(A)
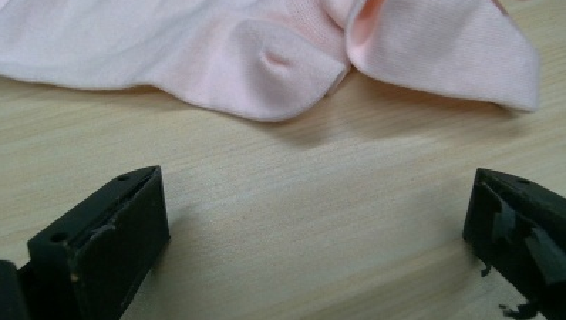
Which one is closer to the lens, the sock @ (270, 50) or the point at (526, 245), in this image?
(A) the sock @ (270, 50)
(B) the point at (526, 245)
(B)
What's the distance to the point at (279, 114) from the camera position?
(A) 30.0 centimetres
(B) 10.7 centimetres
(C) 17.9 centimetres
(B)
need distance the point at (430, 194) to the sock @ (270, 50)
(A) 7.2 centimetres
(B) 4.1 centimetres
(A)
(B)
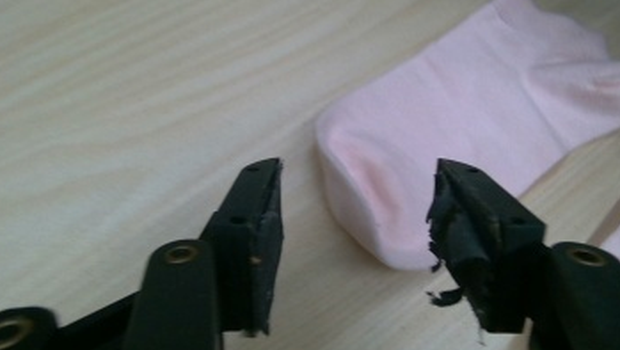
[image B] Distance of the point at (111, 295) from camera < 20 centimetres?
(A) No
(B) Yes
(B)
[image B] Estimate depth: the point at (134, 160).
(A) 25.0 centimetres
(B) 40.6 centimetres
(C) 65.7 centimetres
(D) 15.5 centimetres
(D)
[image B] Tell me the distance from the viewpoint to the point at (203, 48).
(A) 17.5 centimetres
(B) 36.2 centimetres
(A)
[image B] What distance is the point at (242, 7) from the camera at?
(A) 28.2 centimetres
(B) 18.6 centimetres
(B)
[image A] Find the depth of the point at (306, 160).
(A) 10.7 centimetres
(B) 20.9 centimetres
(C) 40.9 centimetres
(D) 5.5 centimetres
(A)
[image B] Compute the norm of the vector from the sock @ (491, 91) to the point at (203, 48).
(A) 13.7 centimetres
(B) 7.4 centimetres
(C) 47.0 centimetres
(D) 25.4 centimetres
(A)
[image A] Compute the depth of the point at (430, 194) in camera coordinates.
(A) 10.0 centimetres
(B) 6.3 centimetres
(A)
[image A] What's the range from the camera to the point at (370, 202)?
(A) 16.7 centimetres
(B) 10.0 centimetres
(B)
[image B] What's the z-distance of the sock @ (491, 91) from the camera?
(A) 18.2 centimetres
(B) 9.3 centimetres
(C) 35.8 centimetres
(A)
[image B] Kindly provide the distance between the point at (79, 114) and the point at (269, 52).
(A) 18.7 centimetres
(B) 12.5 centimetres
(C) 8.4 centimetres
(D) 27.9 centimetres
(C)
